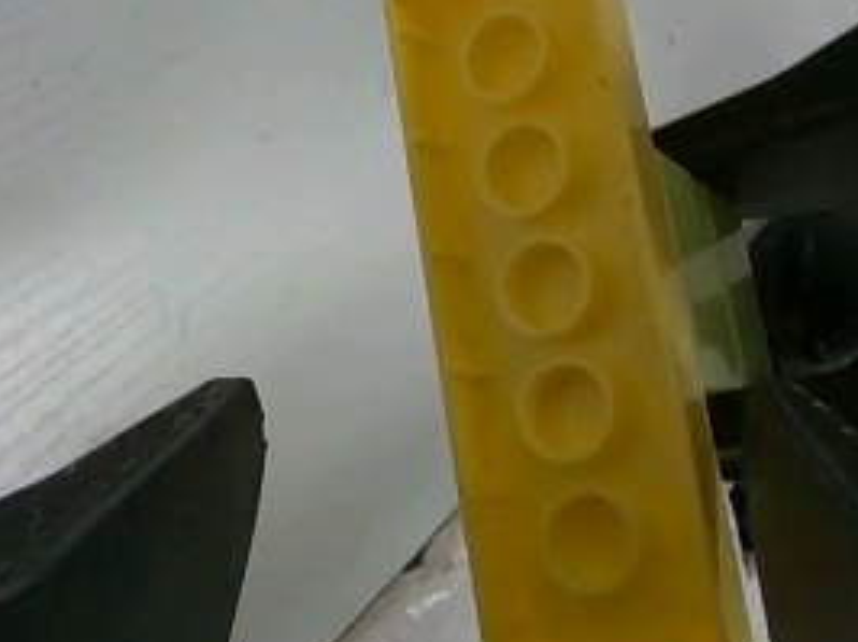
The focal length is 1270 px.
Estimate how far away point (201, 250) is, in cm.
27.5
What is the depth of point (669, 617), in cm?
14.6
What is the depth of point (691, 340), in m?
0.160
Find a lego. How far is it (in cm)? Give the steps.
Position in the image: (601, 540)
Edges: (435, 317), (683, 278)
Size in the image = √((683 − 435)² + (317 − 278)²) = 251 px
Physical size ≈ 3.2 cm
Depth = focal length × physical size / size in the image = 1270 × 3.2 / 251 = 16.2 cm
